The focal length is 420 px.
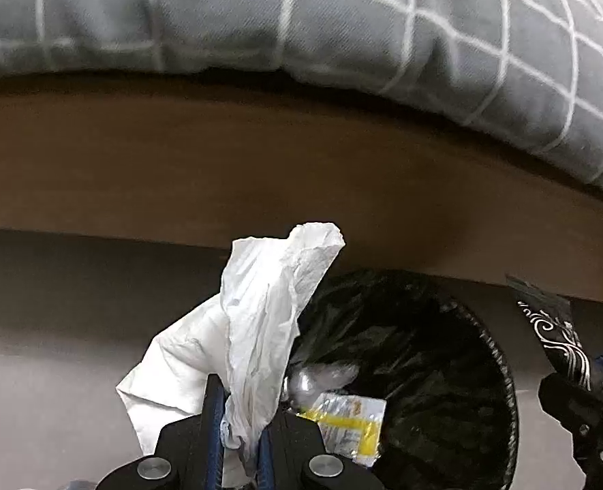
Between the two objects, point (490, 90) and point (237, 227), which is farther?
point (237, 227)

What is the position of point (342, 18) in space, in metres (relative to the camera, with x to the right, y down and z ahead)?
(0.018, -0.084, 0.139)

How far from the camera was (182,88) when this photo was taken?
192mm

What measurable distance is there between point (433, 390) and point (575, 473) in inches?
20.20

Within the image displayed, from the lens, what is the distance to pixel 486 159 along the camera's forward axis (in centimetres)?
23.2

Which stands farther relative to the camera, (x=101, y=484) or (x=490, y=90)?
(x=490, y=90)

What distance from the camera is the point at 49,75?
17.5cm

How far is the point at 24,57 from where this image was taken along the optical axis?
13.7cm

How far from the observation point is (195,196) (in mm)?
273

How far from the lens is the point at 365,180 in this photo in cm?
25.7

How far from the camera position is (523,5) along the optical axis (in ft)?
0.50

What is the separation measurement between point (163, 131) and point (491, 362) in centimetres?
34.7

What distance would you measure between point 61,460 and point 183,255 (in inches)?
13.43

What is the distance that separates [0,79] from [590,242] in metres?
0.45

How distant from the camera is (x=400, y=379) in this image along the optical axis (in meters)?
0.48

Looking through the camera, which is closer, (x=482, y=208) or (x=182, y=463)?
(x=182, y=463)

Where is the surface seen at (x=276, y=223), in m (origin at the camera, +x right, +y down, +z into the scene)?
(-0.018, -0.015, 0.306)
